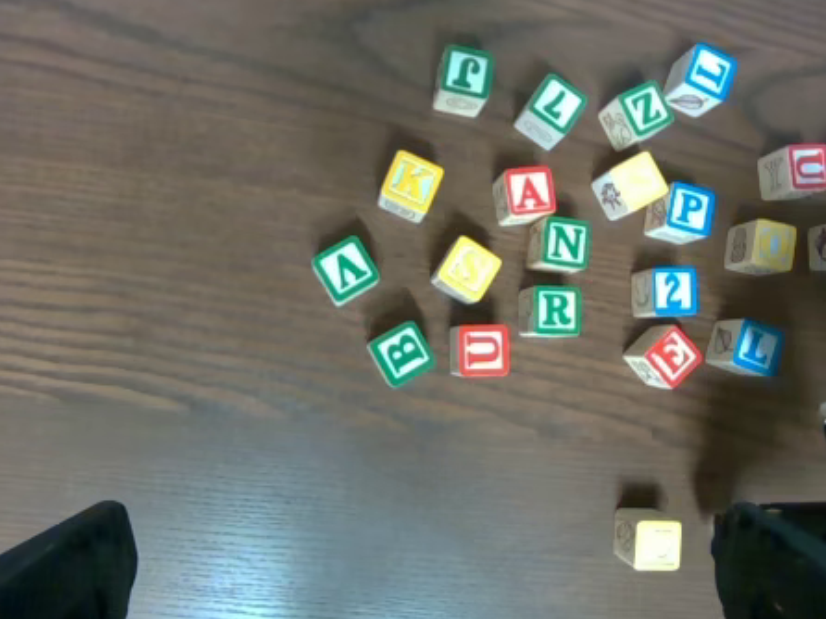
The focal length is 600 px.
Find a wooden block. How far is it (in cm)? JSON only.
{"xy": [626, 188], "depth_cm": 37.8}
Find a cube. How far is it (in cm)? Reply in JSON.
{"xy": [465, 63], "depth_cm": 36.7}
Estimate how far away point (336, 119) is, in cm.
38.4
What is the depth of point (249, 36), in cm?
37.9
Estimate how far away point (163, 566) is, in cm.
35.9
